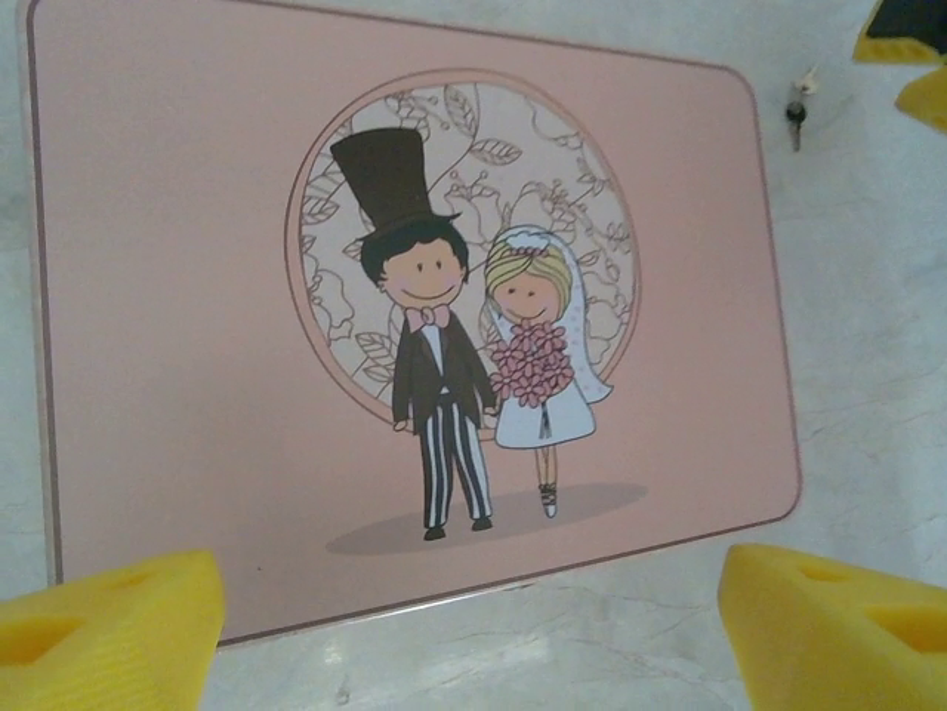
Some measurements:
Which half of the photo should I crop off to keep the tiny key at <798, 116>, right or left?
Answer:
left
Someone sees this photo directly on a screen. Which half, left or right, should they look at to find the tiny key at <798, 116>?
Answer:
right
